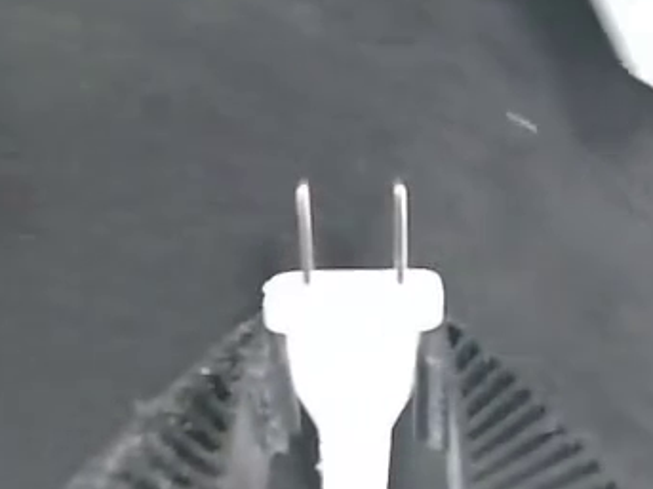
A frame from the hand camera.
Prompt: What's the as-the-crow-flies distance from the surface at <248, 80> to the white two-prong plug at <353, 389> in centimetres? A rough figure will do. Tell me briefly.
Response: Somewhere around 5 cm.

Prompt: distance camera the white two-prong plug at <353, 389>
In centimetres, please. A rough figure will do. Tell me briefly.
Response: Looks like 12 cm.

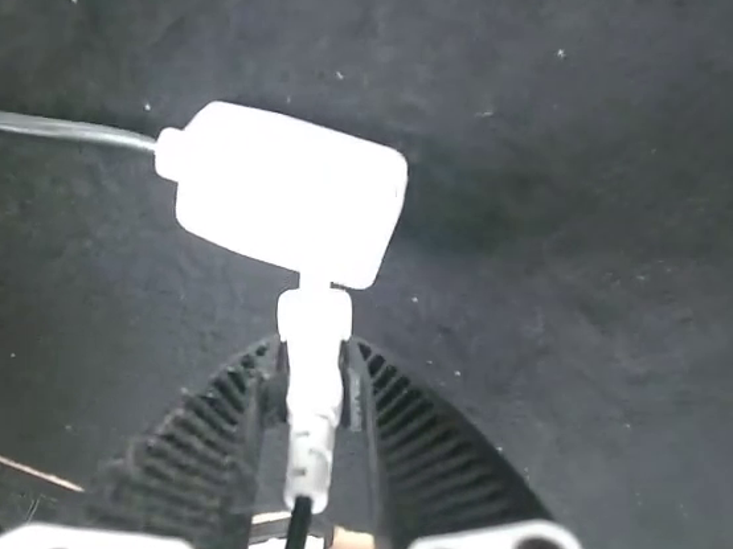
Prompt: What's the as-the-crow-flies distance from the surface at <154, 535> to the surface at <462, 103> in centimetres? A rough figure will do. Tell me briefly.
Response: Somewhere around 11 cm.

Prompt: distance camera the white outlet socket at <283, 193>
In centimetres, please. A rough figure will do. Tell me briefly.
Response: Looks like 13 cm.

